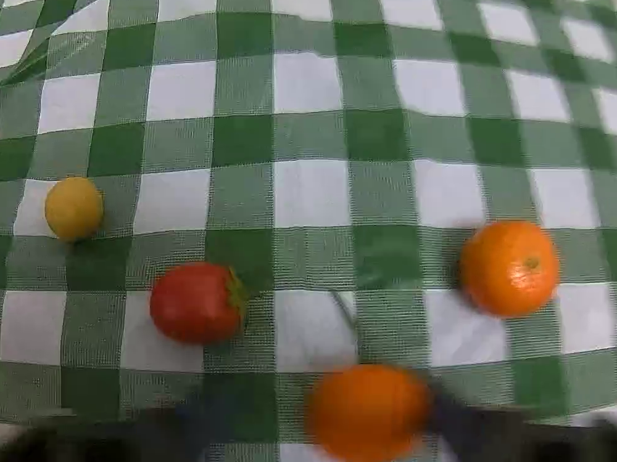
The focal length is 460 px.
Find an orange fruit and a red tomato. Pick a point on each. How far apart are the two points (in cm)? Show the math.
Orange fruit: pixel (509, 263), depth ≈ 16.0 cm
Red tomato: pixel (197, 299), depth ≈ 15.4 cm
Offset across the image ≈ 11.2 cm
Depth offset = 16.0 - 15.4 = 0.6 cm
Distance = √(offset across the image² + depth offset²) = √(11.2² + 0.6²) = 11.2 cm
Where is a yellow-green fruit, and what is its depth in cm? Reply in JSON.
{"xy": [73, 205], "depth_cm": 16.8}
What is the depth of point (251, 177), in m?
0.19
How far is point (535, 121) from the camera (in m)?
0.21
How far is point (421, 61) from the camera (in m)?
0.21
